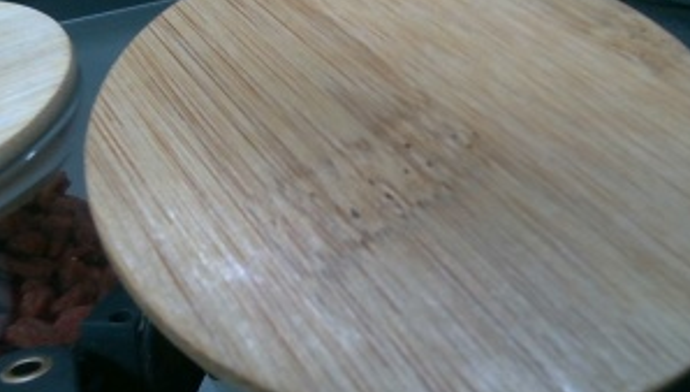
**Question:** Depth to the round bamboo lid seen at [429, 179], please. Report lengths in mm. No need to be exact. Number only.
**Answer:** 62

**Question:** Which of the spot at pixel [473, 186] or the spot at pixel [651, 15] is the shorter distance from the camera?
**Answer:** spot at pixel [473, 186]

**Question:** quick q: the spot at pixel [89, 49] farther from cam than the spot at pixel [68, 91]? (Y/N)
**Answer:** Y

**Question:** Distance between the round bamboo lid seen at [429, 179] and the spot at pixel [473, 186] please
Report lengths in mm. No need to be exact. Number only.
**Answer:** 5

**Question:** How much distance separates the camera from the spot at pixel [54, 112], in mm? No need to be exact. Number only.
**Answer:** 93

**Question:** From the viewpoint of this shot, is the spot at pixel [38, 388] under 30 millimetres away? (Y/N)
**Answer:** N

